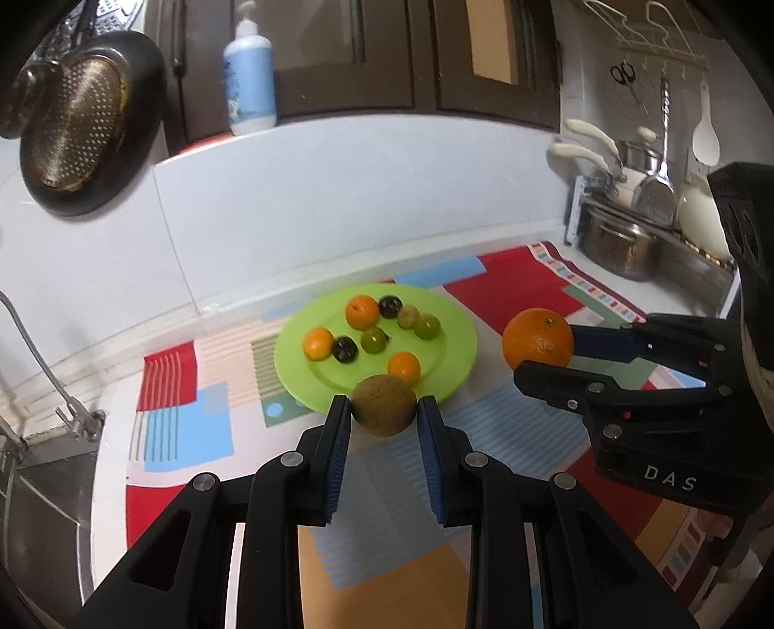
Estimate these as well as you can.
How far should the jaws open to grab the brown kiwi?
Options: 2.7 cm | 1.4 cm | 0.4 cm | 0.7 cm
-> 2.7 cm
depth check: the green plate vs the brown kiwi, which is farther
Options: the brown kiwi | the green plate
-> the green plate
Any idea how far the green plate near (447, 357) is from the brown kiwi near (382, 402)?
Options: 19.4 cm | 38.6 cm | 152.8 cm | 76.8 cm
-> 19.4 cm
